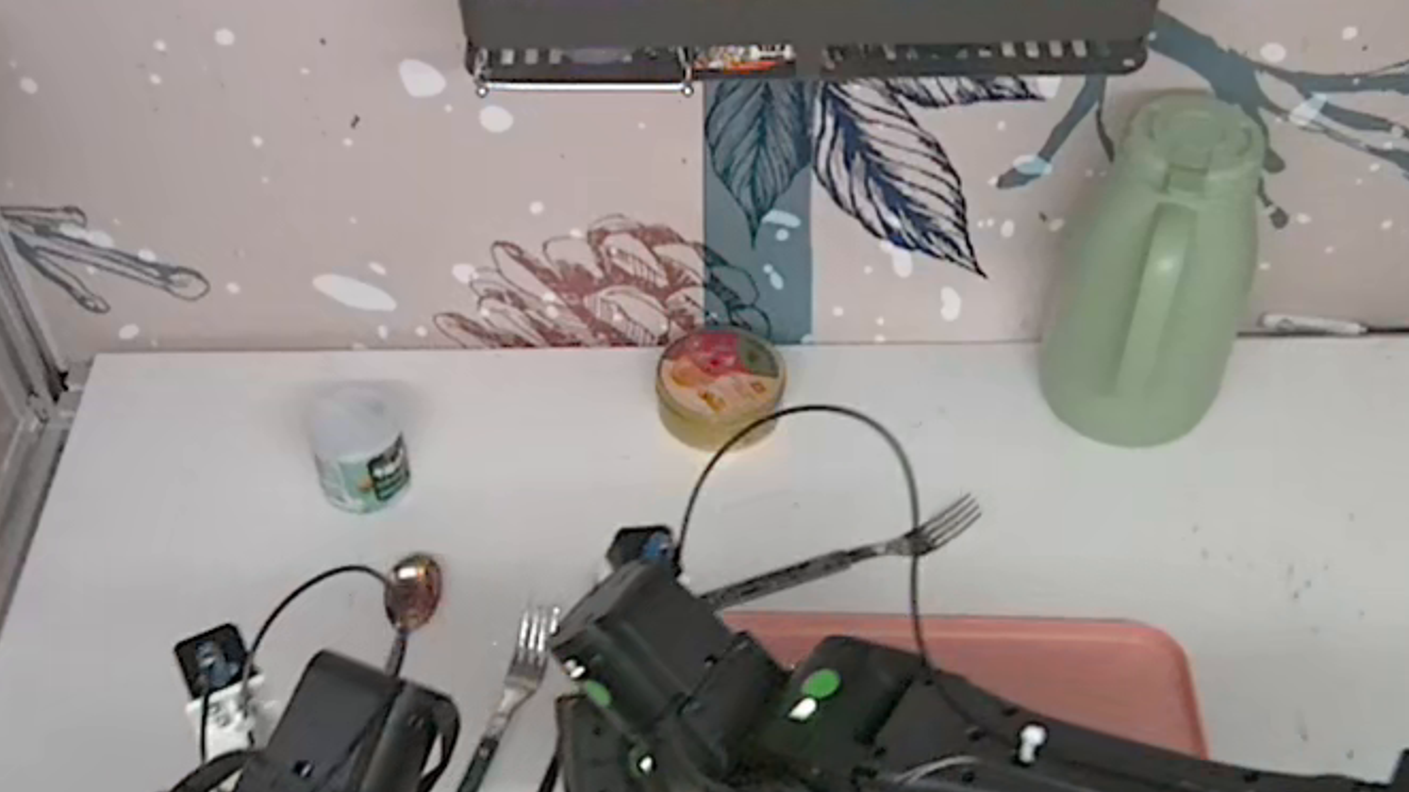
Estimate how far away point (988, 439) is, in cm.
120.2
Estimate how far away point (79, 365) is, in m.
1.25
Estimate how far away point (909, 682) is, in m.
0.62
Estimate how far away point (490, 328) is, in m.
1.26
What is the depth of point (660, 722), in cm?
67.0
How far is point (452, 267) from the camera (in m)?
1.23
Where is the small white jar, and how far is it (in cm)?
(362, 435), 111.2 cm
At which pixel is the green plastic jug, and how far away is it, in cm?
(1141, 320), 103.1 cm
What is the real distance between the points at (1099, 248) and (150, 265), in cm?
72.0
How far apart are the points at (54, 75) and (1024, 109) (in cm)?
69.6
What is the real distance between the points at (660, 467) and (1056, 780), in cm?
65.4
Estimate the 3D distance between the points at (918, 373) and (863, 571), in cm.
20.3
